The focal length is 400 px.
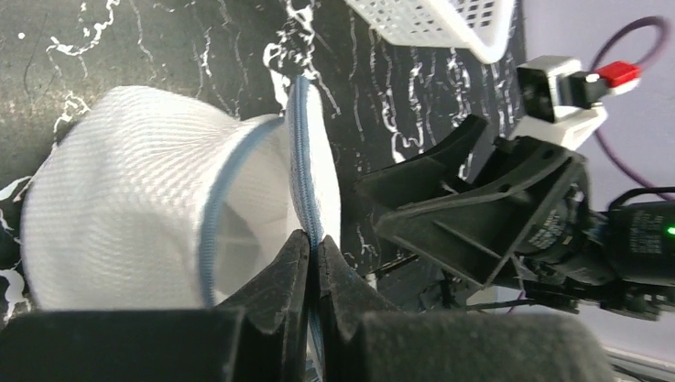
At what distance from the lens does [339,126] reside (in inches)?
14.36

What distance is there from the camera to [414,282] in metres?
0.450

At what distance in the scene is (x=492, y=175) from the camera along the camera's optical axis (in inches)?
12.35

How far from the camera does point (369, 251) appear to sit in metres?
0.395

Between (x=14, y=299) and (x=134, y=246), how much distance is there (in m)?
0.081

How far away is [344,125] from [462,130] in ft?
0.341

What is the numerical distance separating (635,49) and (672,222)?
507mm

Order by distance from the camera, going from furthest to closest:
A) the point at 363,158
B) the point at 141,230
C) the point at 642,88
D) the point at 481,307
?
1. the point at 642,88
2. the point at 481,307
3. the point at 363,158
4. the point at 141,230

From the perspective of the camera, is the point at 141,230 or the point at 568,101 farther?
the point at 568,101

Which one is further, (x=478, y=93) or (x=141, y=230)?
(x=478, y=93)

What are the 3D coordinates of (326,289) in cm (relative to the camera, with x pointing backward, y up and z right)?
(-9.1, -2.2, -0.3)

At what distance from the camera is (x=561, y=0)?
678 millimetres

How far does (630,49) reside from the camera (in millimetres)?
625

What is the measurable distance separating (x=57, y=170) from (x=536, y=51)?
745 millimetres

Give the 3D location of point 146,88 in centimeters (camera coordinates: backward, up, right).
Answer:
(-23.8, 6.3, -11.8)

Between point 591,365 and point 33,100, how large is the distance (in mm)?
257

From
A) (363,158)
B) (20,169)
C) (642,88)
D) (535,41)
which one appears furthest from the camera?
(535,41)

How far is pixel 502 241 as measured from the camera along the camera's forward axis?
0.830ft

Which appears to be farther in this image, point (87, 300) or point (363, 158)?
point (363, 158)

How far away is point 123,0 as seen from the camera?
0.233m

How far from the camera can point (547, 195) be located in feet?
0.792

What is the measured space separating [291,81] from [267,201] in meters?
0.152

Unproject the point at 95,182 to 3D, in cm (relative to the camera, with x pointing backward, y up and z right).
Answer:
(-18.9, 0.4, -12.0)
